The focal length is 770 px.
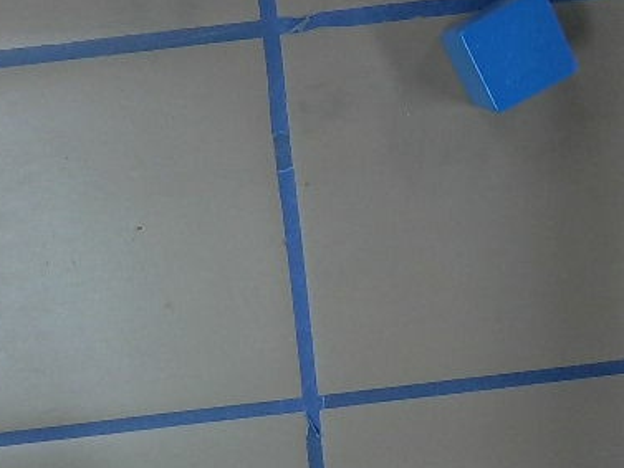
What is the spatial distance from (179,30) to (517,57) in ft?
0.624

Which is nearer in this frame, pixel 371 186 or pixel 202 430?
pixel 371 186

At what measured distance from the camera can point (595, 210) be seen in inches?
19.07

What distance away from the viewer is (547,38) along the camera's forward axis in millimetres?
407

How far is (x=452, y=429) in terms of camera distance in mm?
515

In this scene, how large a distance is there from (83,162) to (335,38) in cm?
16.7

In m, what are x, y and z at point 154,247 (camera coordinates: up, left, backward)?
(-0.008, 0.097, -0.474)

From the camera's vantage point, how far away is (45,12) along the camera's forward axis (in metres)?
0.438

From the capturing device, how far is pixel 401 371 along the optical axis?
0.503 m

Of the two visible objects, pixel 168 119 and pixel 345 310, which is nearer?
pixel 168 119

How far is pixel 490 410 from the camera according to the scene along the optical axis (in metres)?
0.513

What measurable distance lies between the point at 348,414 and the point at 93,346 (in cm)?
17.1

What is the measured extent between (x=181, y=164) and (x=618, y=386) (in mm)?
321

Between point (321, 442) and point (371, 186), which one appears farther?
point (321, 442)

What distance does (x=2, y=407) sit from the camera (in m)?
0.491

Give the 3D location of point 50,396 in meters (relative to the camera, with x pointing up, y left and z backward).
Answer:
(-0.105, 0.169, -0.492)

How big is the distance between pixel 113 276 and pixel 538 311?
27.2cm

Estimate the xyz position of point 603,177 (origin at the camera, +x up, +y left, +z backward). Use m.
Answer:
(0.035, -0.180, -0.479)

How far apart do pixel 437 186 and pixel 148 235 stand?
181 millimetres

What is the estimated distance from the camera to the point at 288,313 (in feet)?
1.603

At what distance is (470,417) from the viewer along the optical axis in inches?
20.22
